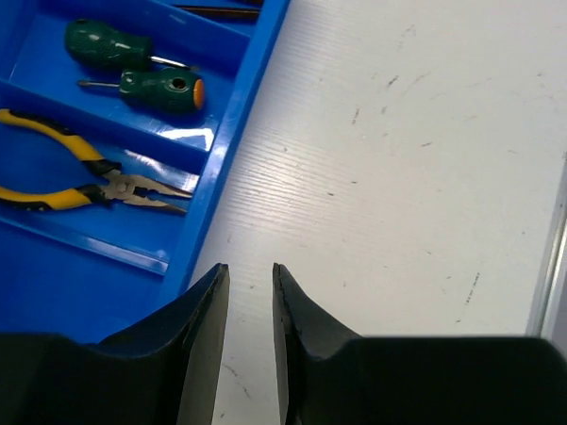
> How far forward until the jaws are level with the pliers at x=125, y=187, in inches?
4.6 in.
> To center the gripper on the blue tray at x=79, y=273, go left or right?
Left.
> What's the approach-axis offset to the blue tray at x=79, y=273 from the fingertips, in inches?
2.8 in.
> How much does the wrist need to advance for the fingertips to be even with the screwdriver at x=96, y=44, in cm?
18.3 cm.
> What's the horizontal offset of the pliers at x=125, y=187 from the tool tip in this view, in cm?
Left: 9.8 cm.
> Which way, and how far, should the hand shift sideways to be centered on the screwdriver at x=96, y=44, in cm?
Left: 11.4 cm.
